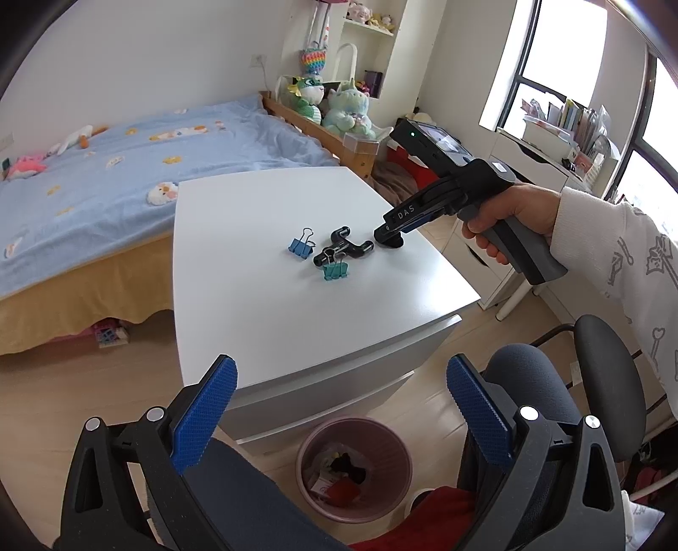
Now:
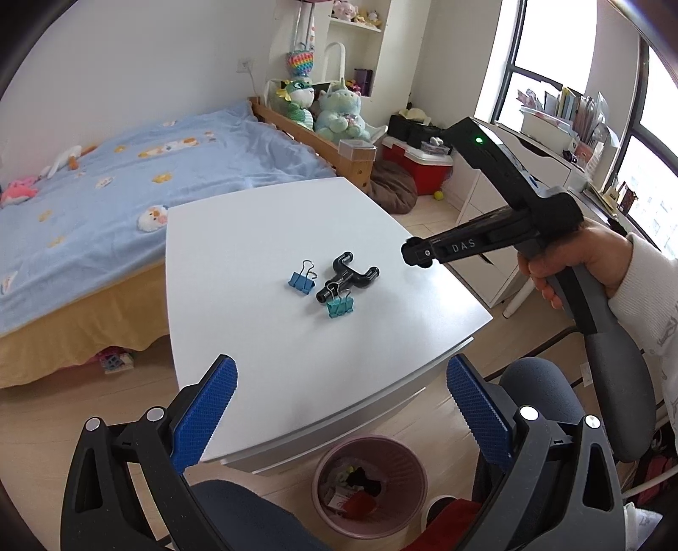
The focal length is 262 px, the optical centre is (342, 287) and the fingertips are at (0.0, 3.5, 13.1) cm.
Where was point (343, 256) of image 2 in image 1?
[341, 229]
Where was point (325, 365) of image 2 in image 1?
[318, 321]
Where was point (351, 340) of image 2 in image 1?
[345, 300]
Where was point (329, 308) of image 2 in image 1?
[325, 271]
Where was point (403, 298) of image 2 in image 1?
[394, 269]
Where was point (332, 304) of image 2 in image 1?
[328, 266]
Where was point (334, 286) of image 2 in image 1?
[331, 252]
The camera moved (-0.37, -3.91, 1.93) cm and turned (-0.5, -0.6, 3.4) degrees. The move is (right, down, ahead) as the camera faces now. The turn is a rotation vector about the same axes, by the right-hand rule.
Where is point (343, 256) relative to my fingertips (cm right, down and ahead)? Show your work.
Match in image 1: (341, 229)
Lens distortion: small
With the camera's turn undone = (341, 229) rotated by (0.5, 0.6, -3.4) degrees = (340, 227)
Shift in y = 227 − 256 = -29 px
Pixels from centre = 227 − 287 = -60 px
Depth = (focal length × move down − pixels from centre × move ahead) / shift = (262 × (-3.91) − (-60) × 1.93) / (-29) = (-1024.42 − (-115.8)) / (-29) = -908.62 / (-29) = 31.3 cm
Right of the camera = (x − centre x) × depth / focal length = (343 − 342) × 31.3 / 262 = 0.1 cm
Down from the camera = (y − centre y) × depth / focal length = (256 − 287) × 31.3 / 262 = -3.7 cm
Offset = (right, down, depth) − fingertips = (0.1, -3.7, 31.3) − (0.0, 3.5, 13.1) = (0.1, -7.2, 18.2) cm
Between the fingers? no
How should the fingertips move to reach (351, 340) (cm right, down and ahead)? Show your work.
Match in image 1: (345, 300)
Lens distortion: small
With the camera's turn undone = (345, 300) rotated by (0.5, 0.6, -3.4) degrees = (348, 297)
Shift in y = 297 − 340 = -43 px
Pixels from centre = 297 − 287 = 10 px
Depth = (focal length × move down − pixels from centre × move ahead) / shift = (262 × (-3.91) − 10 × 1.93) / (-43) = (-1024.42 − 19.3) / (-43) = -1043.72 / (-43) = 24.3 cm
Right of the camera = (x − centre x) × depth / focal length = (351 − 342) × 24.3 / 262 = 0.8 cm
Down from the camera = (y − centre y) × depth / focal length = (340 − 287) × 24.3 / 262 = 4.9 cm
Offset = (right, down, depth) − fingertips = (0.8, 4.9, 24.3) − (0.0, 3.5, 13.1) = (0.8, 1.4, 11.2) cm
Between the fingers? no
